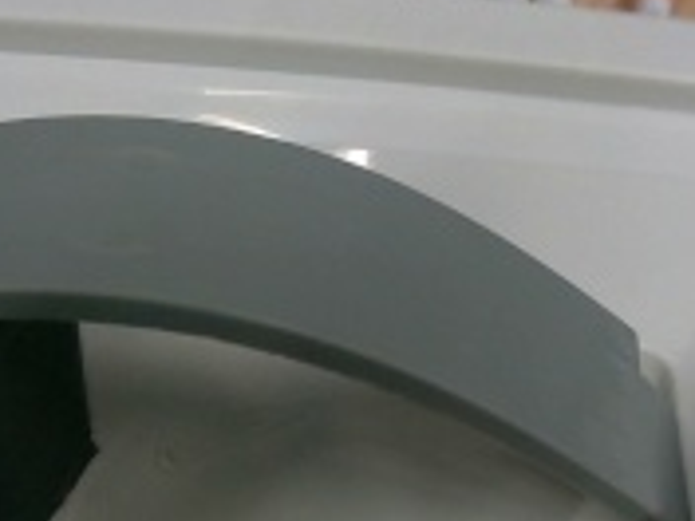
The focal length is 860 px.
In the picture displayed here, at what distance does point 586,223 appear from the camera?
5.28 inches

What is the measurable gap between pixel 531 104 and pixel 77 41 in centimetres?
7.9

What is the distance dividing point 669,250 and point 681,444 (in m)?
0.033

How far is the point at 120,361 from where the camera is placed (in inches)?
4.31

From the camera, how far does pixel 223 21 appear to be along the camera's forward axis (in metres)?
0.148

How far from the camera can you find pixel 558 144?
14.4cm

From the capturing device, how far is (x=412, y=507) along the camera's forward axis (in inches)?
4.20

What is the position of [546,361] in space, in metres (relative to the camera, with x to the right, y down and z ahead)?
(0.020, 0.010, 0.086)

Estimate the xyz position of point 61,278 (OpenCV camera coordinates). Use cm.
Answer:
(-2.3, 0.1, 6.9)

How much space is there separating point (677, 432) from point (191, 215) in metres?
0.072

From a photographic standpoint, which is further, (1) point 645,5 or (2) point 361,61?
(1) point 645,5

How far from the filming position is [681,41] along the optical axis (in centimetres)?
15.0

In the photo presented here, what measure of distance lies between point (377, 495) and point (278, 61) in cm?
7.8

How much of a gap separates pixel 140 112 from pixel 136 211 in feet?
0.252

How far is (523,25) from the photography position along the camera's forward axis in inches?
5.92

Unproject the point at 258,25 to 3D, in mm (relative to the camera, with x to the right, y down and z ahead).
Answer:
(-15, -40, 148)

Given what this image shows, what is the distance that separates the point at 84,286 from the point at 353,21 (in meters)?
0.094

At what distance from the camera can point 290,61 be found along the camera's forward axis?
149 millimetres

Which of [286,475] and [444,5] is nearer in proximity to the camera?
[286,475]

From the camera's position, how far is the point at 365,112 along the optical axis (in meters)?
0.147

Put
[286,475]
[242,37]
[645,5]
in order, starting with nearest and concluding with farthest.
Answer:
[286,475] → [242,37] → [645,5]

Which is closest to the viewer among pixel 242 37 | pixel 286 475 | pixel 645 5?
pixel 286 475

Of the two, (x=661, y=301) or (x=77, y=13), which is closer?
(x=661, y=301)
